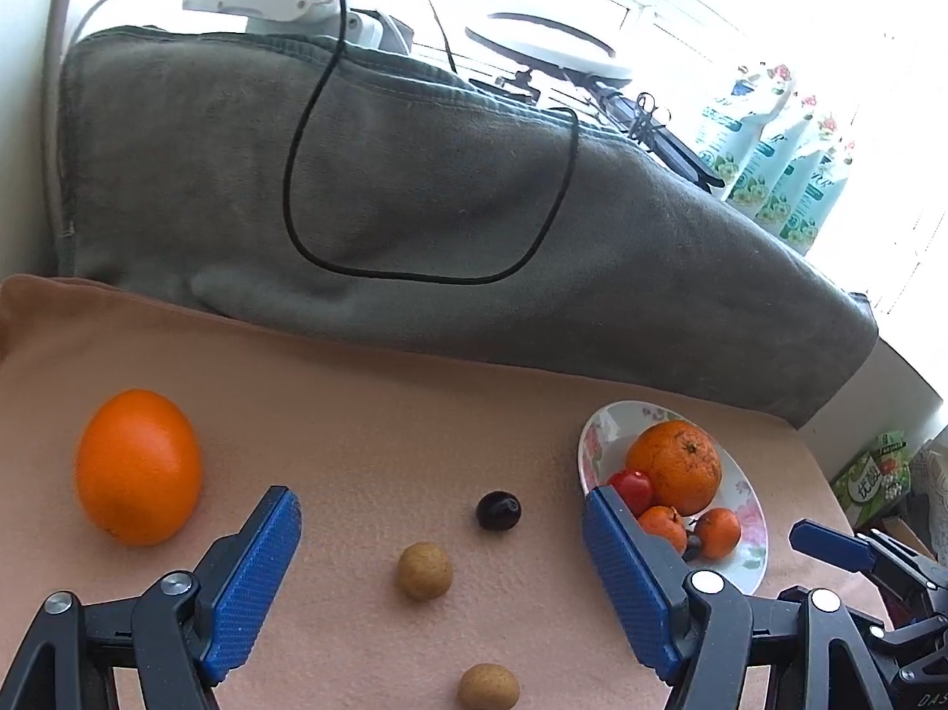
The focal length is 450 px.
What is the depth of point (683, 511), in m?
0.260
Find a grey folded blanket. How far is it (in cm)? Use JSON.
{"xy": [376, 194], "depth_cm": 23.8}
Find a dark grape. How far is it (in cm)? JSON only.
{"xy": [497, 510], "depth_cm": 23.9}
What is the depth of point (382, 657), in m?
0.177
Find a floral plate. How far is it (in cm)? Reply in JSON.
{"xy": [747, 544], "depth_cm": 26.3}
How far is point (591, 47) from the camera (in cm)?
50.6
